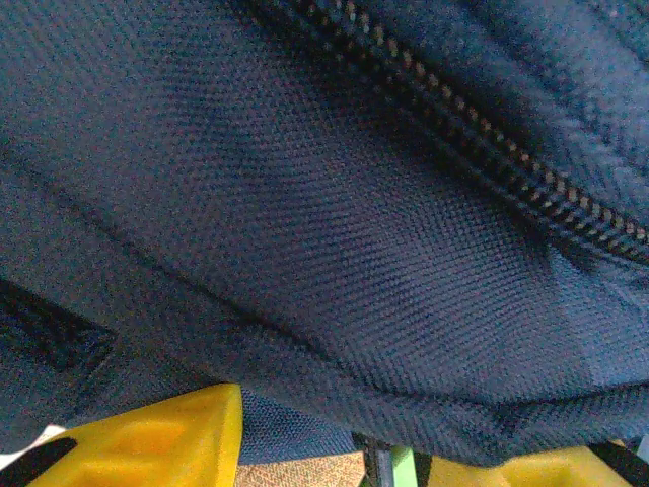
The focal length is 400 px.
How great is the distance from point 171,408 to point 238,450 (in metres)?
0.018

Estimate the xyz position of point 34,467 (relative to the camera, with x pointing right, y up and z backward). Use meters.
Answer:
(-0.042, -0.033, -0.058)

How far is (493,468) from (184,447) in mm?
46

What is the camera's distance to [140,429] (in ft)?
0.230

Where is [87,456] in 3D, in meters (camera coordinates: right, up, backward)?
(-0.036, -0.032, -0.060)

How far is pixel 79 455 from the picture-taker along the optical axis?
0.199ft

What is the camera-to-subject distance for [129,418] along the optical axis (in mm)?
72

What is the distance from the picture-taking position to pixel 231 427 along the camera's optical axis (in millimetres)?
78

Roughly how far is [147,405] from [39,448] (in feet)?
0.069

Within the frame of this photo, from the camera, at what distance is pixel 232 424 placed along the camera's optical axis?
0.259 feet

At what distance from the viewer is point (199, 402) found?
0.078 metres

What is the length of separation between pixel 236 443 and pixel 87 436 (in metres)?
0.028

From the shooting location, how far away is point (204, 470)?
0.213 ft

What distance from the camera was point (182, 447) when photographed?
2.43 inches

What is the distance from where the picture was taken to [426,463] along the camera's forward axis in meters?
0.079

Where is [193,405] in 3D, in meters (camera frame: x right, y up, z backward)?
(-0.024, -0.030, -0.075)
